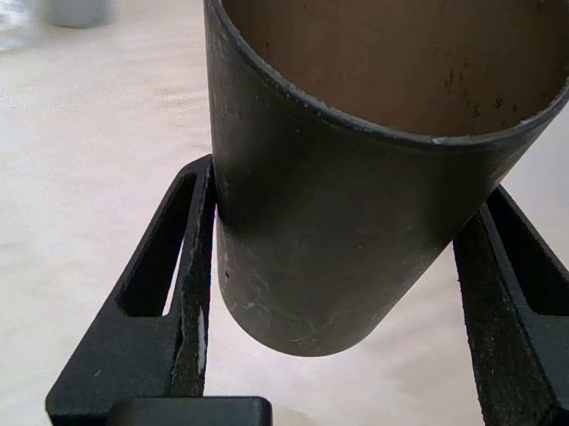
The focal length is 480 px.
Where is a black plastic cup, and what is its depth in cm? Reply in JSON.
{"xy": [395, 26], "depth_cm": 14.5}
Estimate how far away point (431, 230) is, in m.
0.11
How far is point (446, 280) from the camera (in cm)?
30.5
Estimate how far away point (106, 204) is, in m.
0.33
